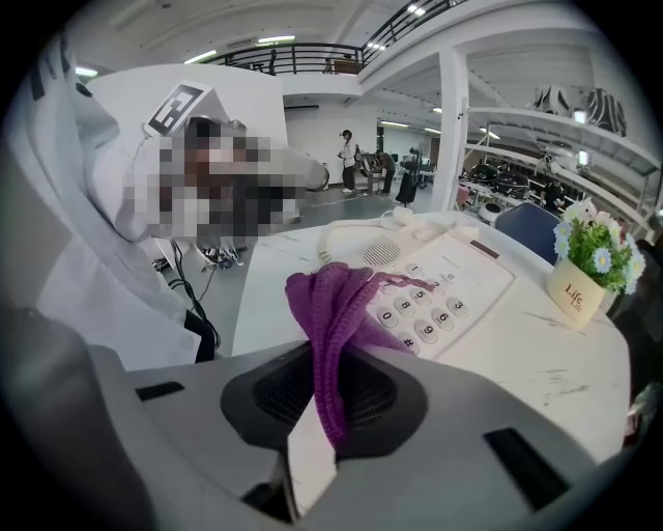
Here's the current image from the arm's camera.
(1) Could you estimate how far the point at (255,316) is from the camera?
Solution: 6.8 in.
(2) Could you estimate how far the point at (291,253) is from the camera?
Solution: 11.4 in.
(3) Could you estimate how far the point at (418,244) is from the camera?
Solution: 7.2 in.
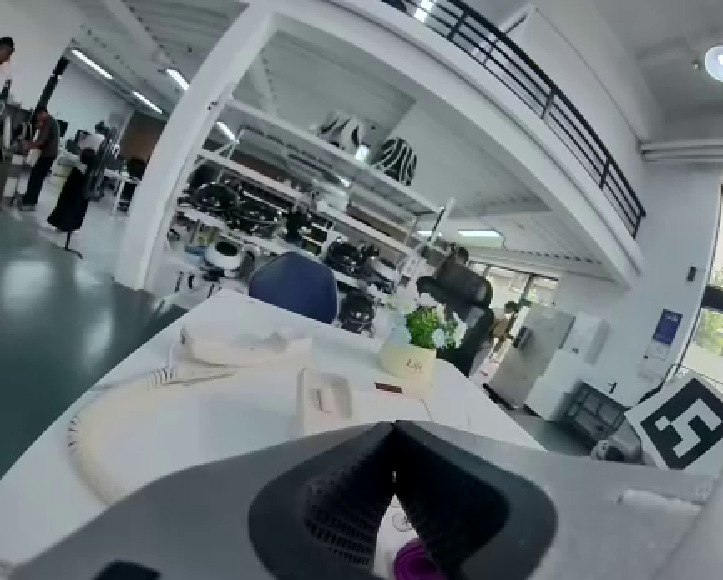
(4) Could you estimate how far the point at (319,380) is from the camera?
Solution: 10.2 in.
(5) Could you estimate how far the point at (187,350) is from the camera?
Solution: 10.4 in.
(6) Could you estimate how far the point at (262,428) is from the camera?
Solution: 9.7 in.
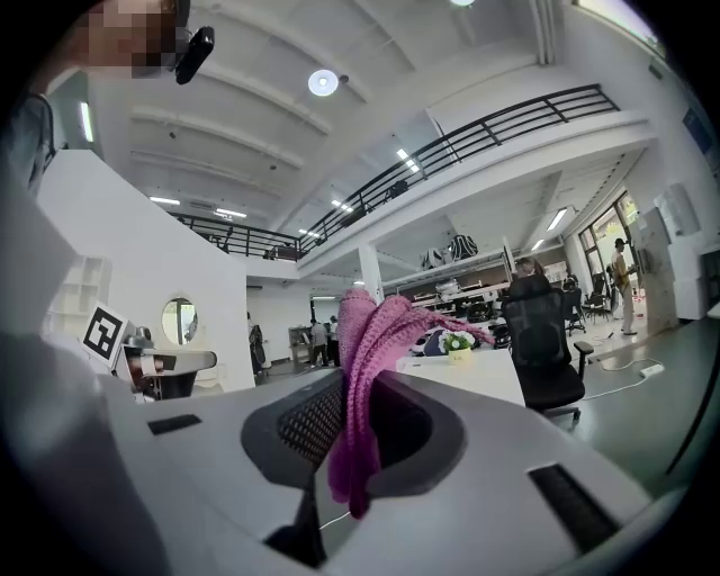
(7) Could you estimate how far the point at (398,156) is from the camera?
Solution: 189.2 in.
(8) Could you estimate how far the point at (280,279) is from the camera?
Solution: 174.4 in.
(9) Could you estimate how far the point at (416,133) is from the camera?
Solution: 153.3 in.
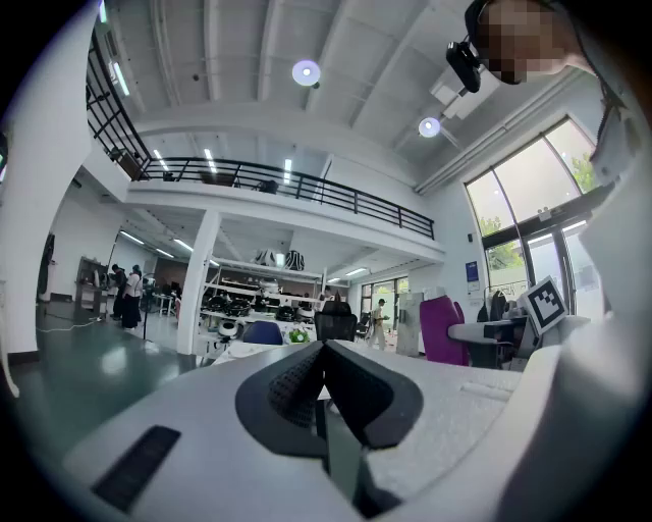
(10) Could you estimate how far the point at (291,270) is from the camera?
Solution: 96.3 in.
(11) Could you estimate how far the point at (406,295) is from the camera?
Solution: 157.3 in.
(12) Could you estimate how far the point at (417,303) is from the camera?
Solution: 141.1 in.
